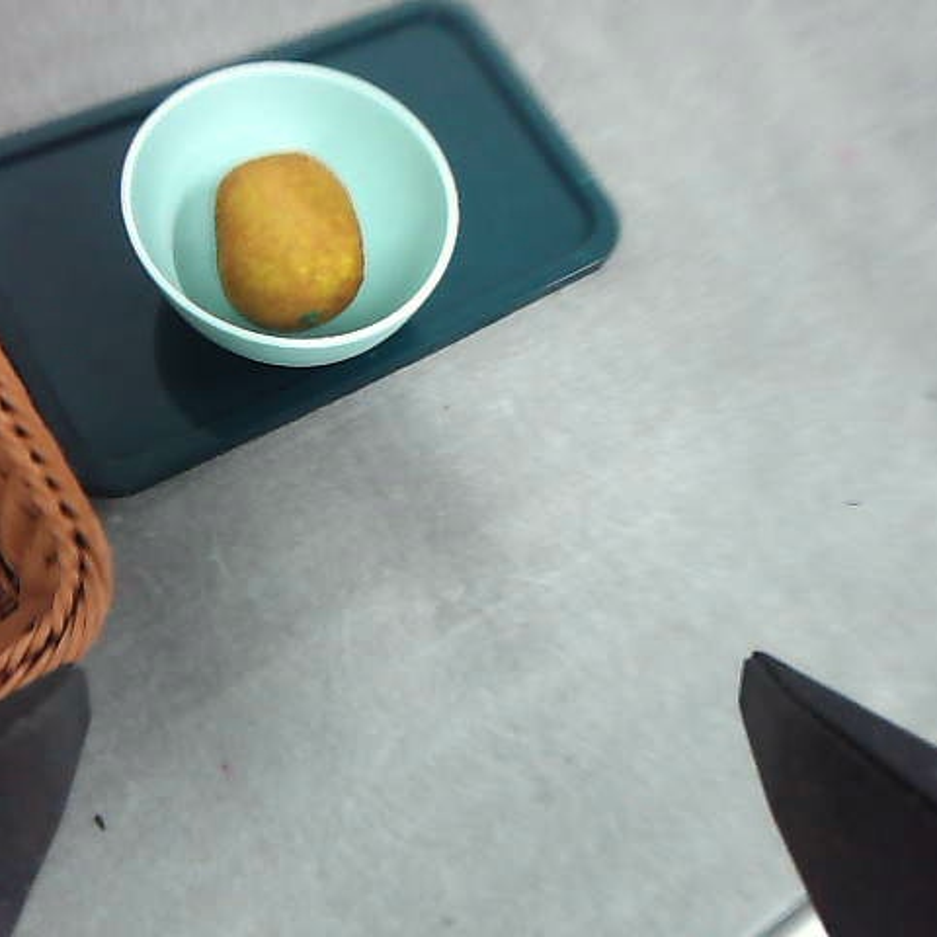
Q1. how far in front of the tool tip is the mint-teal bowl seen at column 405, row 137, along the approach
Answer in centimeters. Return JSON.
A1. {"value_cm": 27.1}

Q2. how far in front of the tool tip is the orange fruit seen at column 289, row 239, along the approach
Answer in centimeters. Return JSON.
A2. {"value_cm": 23.4}

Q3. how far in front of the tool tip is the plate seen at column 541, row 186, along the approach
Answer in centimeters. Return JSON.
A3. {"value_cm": 32.5}

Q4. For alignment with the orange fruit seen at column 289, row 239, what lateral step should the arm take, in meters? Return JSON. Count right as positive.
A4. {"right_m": -0.049}

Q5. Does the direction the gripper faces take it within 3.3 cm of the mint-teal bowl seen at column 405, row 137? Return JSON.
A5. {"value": false}

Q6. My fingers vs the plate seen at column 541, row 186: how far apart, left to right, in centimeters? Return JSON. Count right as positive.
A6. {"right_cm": 5.6}

